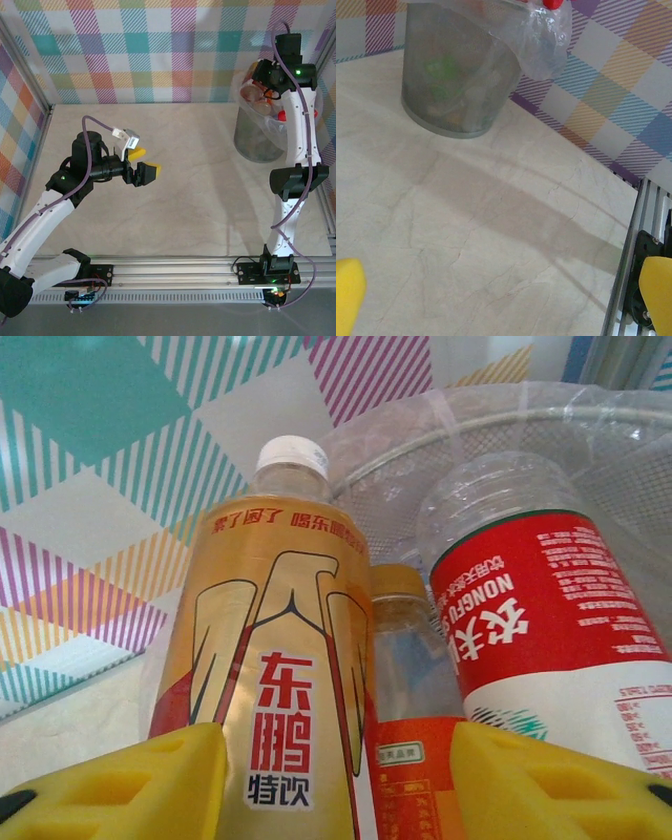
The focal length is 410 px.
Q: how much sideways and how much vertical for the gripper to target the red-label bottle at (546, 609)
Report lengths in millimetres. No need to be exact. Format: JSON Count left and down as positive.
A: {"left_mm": -61, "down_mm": -14}
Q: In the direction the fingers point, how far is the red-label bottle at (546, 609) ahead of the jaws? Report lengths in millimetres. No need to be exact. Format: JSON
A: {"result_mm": 37}
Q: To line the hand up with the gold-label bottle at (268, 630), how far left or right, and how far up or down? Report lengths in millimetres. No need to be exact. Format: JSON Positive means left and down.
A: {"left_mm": 18, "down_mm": -15}
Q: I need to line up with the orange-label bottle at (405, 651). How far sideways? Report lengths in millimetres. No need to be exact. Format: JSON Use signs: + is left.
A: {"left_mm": -26}
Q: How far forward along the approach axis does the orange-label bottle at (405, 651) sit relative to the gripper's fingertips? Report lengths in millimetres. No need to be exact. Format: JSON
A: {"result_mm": 63}
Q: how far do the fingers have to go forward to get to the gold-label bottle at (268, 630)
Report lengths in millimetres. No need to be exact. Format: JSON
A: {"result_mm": 25}
